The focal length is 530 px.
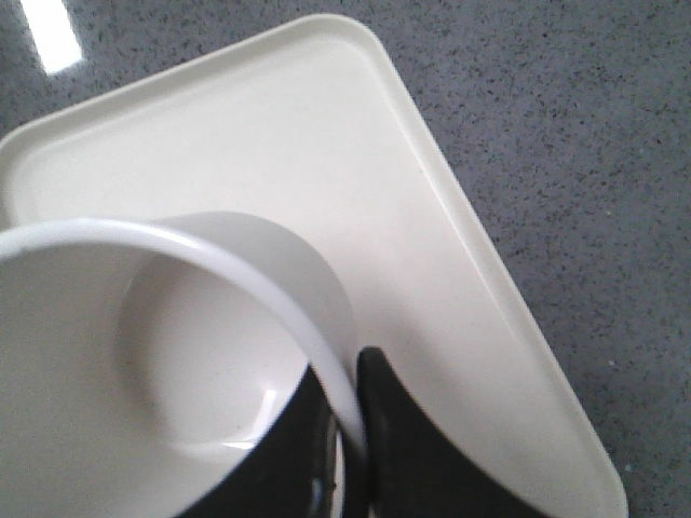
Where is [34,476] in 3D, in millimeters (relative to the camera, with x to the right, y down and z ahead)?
(-72, 54, 125)

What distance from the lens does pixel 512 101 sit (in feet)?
0.965

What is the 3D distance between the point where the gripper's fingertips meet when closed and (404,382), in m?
0.145

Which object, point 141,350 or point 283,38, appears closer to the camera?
point 141,350

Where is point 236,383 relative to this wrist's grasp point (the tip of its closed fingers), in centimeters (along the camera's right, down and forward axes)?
(-3.7, 1.3, 5.8)

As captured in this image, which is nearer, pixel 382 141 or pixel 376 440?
pixel 376 440

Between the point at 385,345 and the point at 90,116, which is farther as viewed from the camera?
the point at 90,116

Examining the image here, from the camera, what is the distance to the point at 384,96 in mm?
292

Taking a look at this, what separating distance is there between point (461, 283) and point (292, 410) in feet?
0.623

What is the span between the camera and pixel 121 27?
308 mm

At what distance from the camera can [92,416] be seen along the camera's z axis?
15.0 cm

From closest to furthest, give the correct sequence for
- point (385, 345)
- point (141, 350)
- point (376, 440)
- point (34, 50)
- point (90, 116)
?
point (376, 440) < point (141, 350) < point (385, 345) < point (90, 116) < point (34, 50)

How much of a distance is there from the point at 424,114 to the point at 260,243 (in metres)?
0.152

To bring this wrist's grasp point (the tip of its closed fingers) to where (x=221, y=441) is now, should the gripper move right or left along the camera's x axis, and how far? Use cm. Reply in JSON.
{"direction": "left", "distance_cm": 4.2}

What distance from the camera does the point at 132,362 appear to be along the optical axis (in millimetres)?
169

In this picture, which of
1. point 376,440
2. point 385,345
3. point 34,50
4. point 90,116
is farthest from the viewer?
point 34,50

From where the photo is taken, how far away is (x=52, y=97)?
0.974ft

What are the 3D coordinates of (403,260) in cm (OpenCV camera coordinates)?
(3.1, 0.7, 26.9)

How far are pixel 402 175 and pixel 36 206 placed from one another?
19.1 cm

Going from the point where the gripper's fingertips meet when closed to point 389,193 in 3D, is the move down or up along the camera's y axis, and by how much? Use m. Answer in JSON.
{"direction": "up", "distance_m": 0.060}

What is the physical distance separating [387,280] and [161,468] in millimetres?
143

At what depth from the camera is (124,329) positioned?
169 mm

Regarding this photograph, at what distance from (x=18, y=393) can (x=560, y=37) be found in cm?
30.9

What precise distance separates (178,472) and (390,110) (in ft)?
0.678

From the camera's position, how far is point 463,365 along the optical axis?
25.6 cm

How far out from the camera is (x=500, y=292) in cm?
26.2

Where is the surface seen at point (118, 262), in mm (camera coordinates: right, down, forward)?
(-63, 5, 151)
